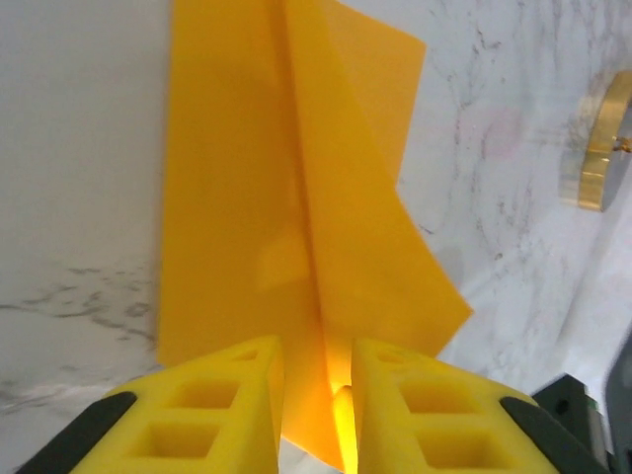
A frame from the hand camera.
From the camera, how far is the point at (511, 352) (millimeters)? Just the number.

391

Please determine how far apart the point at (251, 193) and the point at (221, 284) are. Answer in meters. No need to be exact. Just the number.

0.03

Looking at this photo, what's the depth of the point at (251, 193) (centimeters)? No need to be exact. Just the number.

11

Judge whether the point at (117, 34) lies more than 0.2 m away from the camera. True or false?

False

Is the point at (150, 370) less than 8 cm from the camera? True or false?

False

